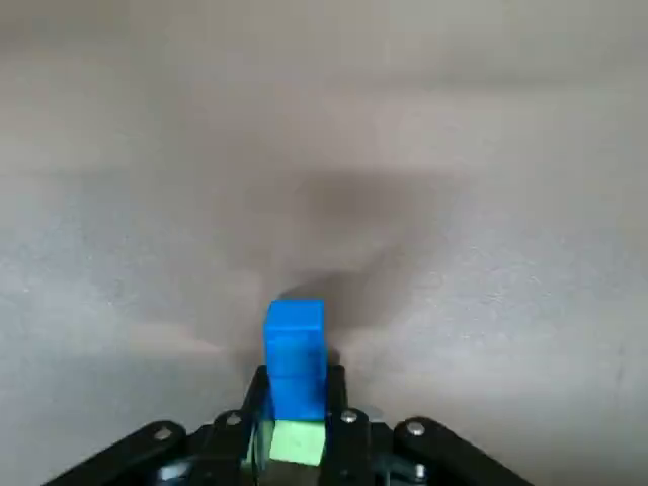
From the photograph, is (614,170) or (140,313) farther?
(140,313)

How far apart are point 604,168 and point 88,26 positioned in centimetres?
17.1

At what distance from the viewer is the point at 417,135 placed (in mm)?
127

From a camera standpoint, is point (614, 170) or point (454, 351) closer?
point (614, 170)

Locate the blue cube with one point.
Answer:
(294, 348)

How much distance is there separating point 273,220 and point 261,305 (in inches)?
1.32

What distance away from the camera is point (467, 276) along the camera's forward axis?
141mm

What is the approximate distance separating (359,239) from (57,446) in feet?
0.541

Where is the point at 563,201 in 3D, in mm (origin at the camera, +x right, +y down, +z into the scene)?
(81, -14, 132)

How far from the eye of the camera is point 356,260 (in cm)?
14.1

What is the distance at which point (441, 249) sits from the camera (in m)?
0.139

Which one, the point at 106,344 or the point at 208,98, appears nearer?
the point at 208,98

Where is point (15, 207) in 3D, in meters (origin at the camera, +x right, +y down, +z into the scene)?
(-0.111, -0.014, 0.140)

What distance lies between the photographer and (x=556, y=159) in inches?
5.02

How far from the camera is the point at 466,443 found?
96 millimetres

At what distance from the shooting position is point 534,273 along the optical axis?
140 mm

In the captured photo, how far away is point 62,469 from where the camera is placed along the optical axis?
18.0cm

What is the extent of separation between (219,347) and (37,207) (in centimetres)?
8.3
